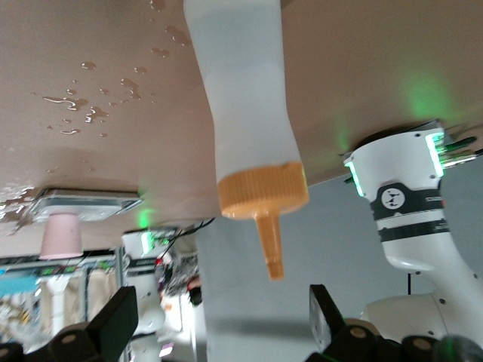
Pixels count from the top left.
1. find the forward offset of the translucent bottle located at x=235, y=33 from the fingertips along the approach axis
3.0 centimetres
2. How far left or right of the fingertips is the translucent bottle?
Right: 0.7 centimetres
